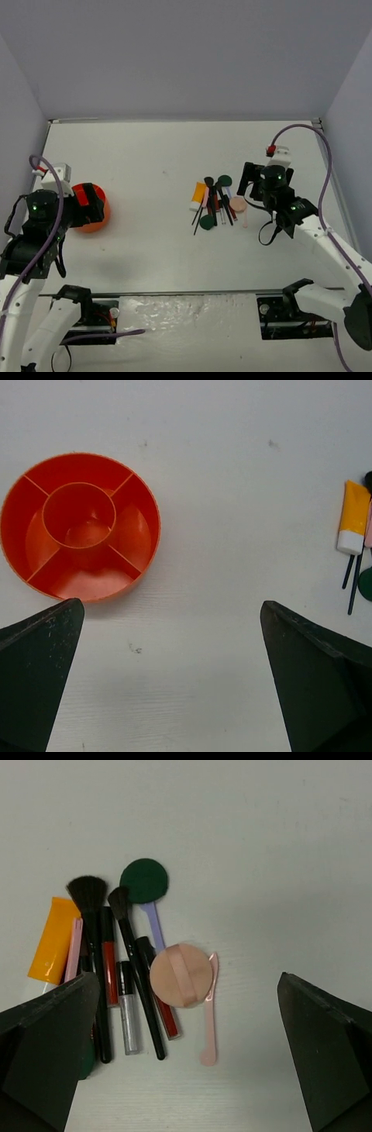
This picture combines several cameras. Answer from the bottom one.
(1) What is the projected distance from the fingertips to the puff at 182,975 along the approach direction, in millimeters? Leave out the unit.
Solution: 83
